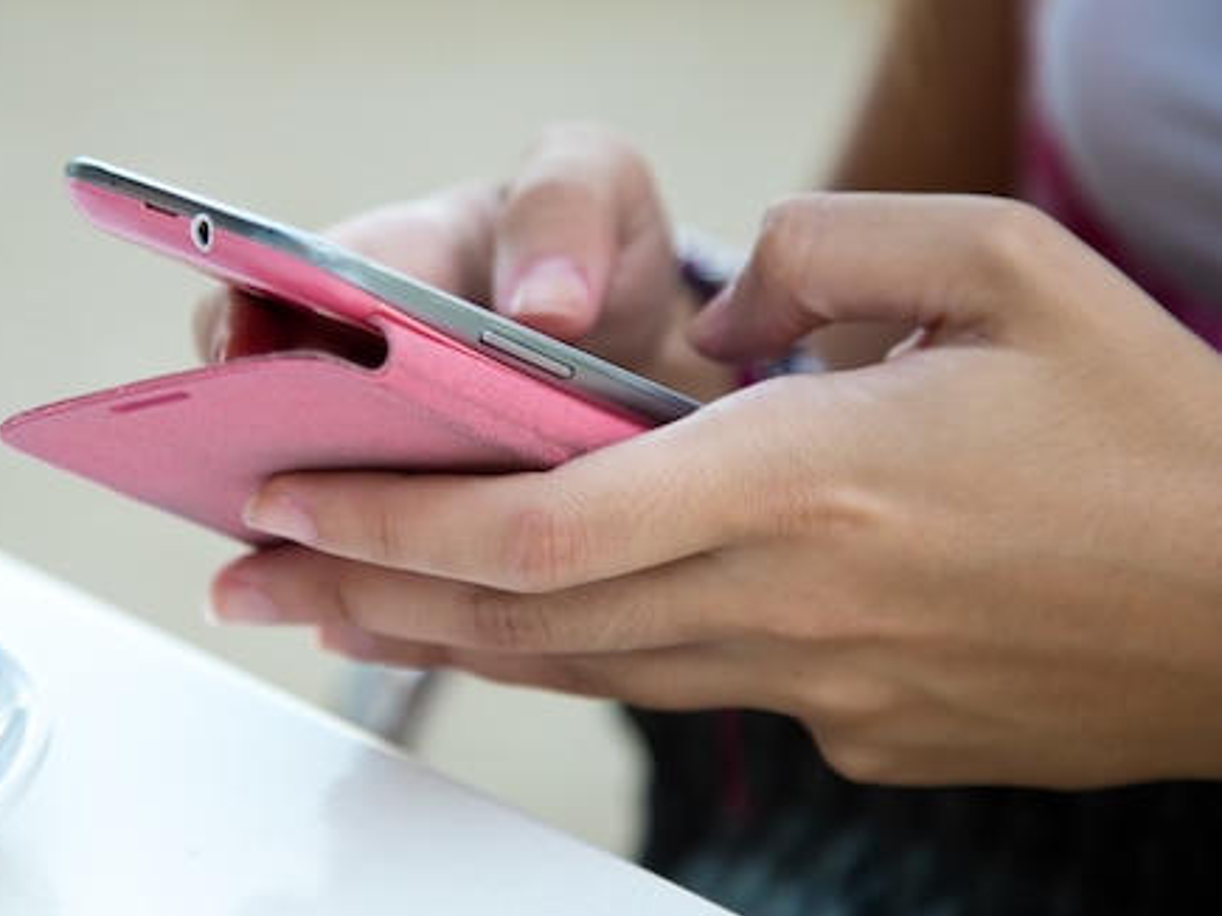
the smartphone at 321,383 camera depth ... 21.0 inches.
